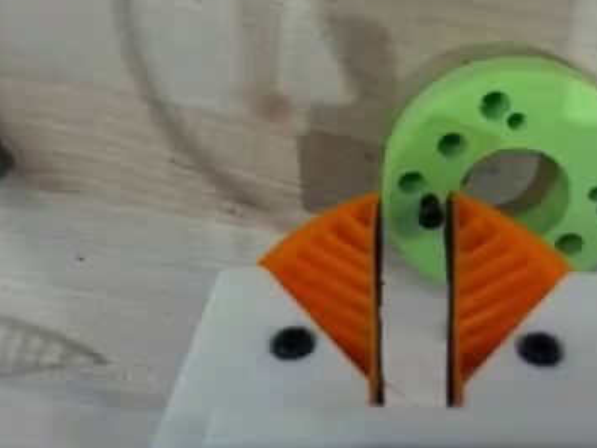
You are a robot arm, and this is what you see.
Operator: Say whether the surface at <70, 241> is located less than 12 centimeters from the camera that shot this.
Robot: no
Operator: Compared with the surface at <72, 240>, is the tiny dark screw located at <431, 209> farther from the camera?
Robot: no
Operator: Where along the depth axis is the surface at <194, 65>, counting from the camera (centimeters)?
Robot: 21.6 centimeters or so.
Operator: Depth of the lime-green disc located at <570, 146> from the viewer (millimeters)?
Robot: Depth: 189 millimeters.
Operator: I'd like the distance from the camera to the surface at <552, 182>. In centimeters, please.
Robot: It's roughly 20.9 centimeters from the lens.
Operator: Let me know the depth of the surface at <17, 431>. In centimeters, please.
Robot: It's about 33.1 centimeters away.
